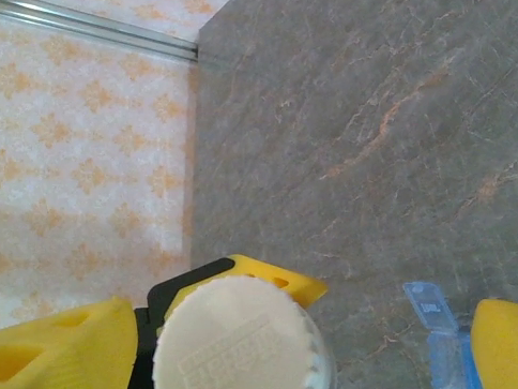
Please report the left/right offset of the cap at pixel (x=238, y=357) from the gripper.

left by 1.6 centimetres

Up or down, in the image from the gripper's camera, to point the fingers at the cap at pixel (x=238, y=357)?

down

